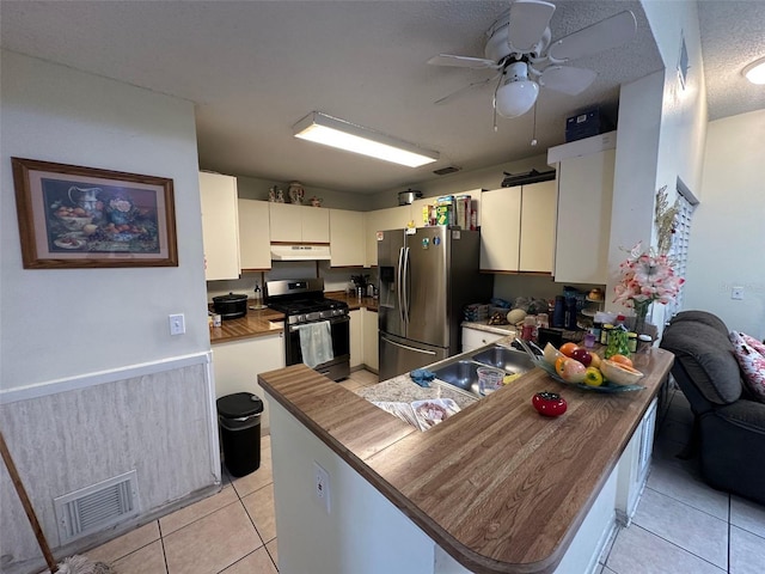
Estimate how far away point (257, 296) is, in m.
3.568
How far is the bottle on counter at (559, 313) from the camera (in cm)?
239.1
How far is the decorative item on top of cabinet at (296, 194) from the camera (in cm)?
359.8
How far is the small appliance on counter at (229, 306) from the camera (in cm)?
289.6
